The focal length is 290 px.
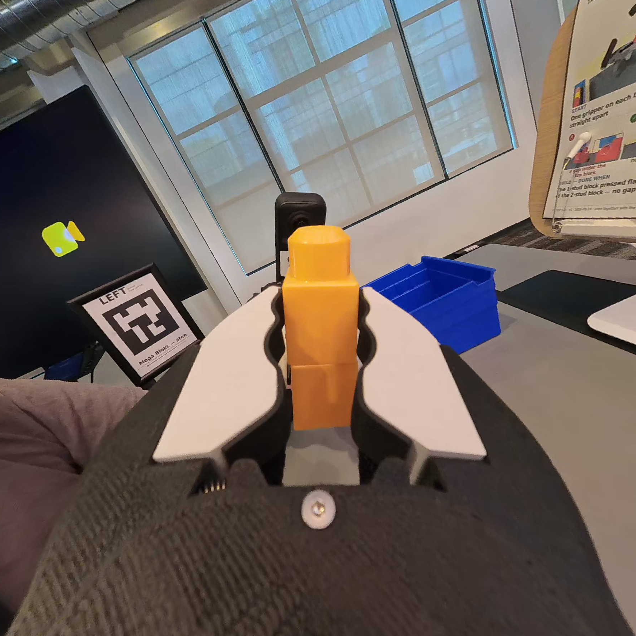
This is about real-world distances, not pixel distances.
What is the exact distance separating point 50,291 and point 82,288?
14.7 centimetres

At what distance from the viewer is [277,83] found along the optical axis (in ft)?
8.269

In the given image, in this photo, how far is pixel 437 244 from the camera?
2958mm

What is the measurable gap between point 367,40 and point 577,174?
3178mm

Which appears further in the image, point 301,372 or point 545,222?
point 545,222

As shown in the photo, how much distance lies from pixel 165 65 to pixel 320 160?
151.0 cm

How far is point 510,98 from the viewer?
101.83 inches

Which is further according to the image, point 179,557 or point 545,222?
point 545,222

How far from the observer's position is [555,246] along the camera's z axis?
2240mm

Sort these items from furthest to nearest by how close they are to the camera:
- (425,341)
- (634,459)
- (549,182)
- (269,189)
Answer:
1. (269,189)
2. (549,182)
3. (634,459)
4. (425,341)

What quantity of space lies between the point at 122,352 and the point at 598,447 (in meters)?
1.033

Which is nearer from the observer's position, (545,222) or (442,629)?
(442,629)

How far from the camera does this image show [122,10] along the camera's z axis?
7.206 feet

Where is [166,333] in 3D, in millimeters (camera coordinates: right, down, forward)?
(-489, 48, 951)

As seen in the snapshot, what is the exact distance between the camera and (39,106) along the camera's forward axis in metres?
2.397

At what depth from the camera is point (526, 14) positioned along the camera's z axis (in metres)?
2.281

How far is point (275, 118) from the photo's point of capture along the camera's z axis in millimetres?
2601

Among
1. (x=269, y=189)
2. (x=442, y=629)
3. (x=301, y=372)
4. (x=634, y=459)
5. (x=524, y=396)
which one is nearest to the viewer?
(x=442, y=629)

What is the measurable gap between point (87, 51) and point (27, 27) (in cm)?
47.5

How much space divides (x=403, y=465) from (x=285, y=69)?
3.326m

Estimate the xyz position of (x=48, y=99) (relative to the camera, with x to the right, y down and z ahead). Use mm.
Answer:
(-1995, -1622, 2123)

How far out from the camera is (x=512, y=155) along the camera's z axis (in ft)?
9.003

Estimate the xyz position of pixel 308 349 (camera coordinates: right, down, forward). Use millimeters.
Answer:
(-4, 13, 127)
